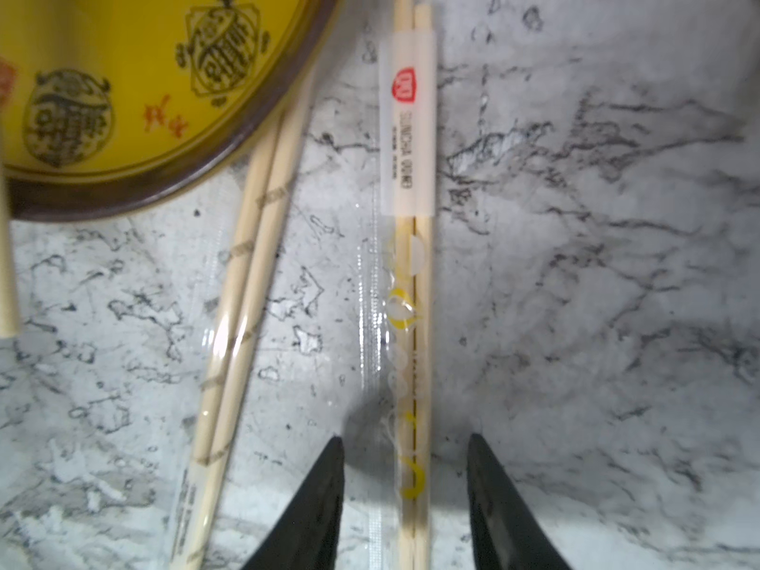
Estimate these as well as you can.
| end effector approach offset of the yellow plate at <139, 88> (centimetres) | 2.6 |
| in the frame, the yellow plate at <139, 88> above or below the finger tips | above |
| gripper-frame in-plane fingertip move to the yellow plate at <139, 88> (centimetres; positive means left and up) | +6.6, +9.2 |
